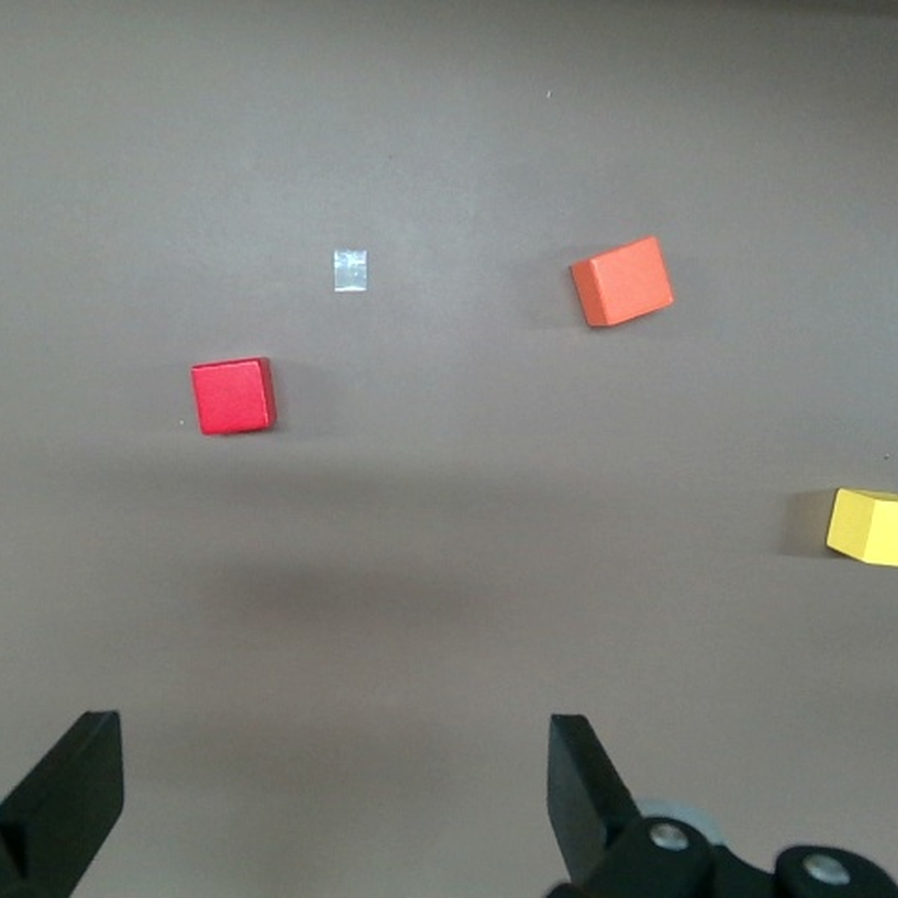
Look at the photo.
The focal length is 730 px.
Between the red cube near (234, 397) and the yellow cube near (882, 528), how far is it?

Roughly 0.493 m

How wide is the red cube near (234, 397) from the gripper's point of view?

Roughly 0.056 m

